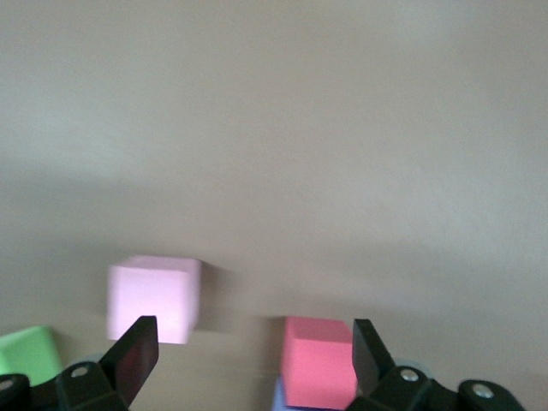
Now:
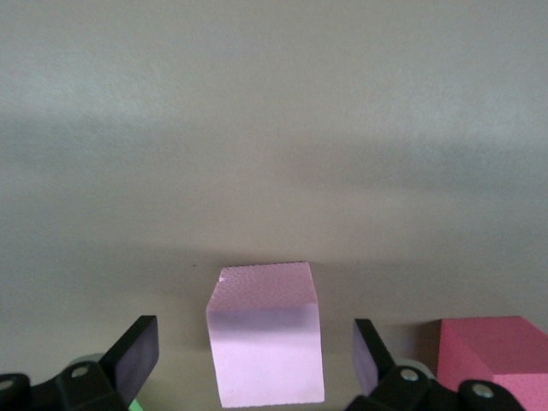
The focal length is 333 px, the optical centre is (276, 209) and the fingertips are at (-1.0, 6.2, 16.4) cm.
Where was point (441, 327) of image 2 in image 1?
[286, 321]
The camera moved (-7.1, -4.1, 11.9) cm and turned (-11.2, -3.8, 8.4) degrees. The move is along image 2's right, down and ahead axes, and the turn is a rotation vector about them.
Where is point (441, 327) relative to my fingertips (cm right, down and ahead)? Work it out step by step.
Match in image 1: (286, 321)
Lens distortion: small
Without the rotation = (286, 321) rotated by (11.2, 3.8, -8.4) degrees = (318, 249)
Disparity in x = 318 - 441 = -123 px
Pixels from centre = 318 - 276 = 42 px
Depth = (focal length * move right - pixels from centre * move ahead) / disparity = (333 * (-7.1) - 42 * 11.9) / (-123) = (-2364.3 - 499.8) / (-123) = -2864.1 / (-123) = 23.3 cm
Right of the camera ≈ 11.7 cm
Down from the camera ≈ 8.4 cm
Offset = (right, down, depth) - fingertips = (11.7, 8.4, 23.3) - (-1.0, 6.2, 16.4) = (12.7, 2.2, 6.9) cm
Would the fingertips close on that exact spot? no
